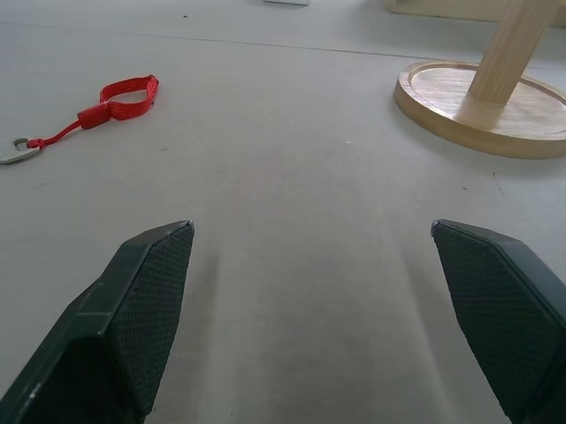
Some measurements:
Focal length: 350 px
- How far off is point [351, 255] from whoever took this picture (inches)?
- About 5.2 in from the camera.
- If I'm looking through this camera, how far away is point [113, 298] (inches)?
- That's 2.4 in.
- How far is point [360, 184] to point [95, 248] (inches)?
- ~4.6 in
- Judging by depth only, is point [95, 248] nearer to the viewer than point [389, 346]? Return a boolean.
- false
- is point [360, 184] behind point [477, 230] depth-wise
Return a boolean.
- true
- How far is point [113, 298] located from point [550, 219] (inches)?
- My estimate is 7.1 in.
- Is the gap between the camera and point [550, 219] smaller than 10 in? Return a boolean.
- true
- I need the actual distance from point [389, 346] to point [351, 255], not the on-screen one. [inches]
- Around 1.5 in, point to point.
